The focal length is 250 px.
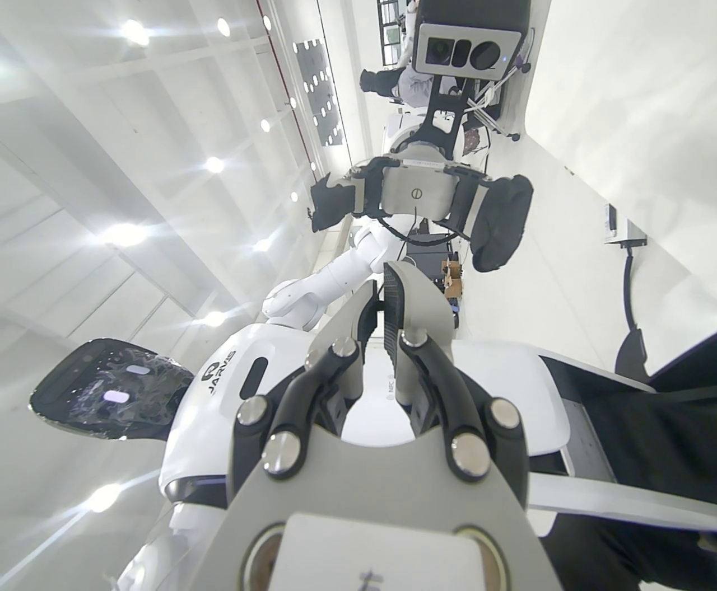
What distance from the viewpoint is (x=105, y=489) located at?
3161 mm

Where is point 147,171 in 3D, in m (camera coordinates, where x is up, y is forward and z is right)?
(1.550, 3.690, -3.447)

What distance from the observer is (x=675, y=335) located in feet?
1.800

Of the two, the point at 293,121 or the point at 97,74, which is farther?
the point at 293,121

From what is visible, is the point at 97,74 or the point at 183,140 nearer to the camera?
the point at 97,74

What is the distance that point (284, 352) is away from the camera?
441 mm

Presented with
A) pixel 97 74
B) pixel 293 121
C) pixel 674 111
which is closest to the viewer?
pixel 674 111

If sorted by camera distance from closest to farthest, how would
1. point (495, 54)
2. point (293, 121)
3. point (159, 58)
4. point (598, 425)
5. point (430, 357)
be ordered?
point (430, 357) < point (495, 54) < point (598, 425) < point (159, 58) < point (293, 121)

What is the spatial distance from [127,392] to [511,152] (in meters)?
2.894

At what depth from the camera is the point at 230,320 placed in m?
5.060

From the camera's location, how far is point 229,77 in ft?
15.242

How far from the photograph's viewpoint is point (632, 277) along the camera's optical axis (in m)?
1.069

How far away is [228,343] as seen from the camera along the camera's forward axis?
0.462 meters

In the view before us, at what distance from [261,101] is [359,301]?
6.863m

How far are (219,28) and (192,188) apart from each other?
2.992 metres

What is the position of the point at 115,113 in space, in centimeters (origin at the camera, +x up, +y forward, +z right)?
(220.2, 335.9, -357.2)

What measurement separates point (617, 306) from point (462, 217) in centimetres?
143.1

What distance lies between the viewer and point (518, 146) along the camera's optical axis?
2.181 m

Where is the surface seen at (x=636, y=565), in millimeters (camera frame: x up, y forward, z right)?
(-623, 524, 552)

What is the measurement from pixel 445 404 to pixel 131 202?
532.2 centimetres

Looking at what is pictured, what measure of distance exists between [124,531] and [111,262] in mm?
3688

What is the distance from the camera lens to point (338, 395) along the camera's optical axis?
79mm

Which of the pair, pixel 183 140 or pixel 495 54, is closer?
pixel 495 54
